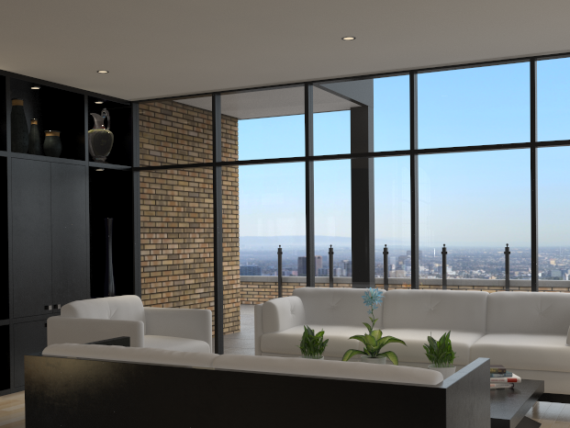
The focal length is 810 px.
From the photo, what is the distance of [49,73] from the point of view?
693 centimetres

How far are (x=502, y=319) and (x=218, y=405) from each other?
3.67 metres

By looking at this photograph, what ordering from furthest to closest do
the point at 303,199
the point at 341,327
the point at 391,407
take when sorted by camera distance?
the point at 303,199 > the point at 341,327 > the point at 391,407

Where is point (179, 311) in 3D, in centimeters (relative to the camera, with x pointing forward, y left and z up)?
(633, 83, -77)

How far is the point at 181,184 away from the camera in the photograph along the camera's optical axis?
8177mm

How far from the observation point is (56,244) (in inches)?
286

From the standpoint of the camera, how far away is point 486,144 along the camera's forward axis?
6.93 meters

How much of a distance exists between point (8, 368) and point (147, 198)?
2400 millimetres

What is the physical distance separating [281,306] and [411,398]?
3.75 meters

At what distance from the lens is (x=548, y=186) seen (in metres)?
6.71

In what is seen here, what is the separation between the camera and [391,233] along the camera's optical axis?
7247mm

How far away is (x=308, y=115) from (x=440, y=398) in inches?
191

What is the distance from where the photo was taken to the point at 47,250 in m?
7.14

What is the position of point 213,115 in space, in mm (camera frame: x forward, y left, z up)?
(7973, 706, 967)

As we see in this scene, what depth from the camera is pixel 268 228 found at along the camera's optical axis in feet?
25.4

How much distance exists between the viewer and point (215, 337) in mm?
7909

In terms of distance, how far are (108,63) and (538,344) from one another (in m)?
3.95

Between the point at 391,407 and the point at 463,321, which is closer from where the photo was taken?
the point at 391,407

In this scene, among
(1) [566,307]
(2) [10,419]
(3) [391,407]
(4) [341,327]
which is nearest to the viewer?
(3) [391,407]

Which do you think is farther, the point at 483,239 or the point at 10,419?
the point at 483,239

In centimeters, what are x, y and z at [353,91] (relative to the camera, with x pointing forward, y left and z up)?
(742, -61, 110)

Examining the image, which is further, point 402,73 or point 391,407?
point 402,73

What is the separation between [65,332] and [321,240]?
2.74m
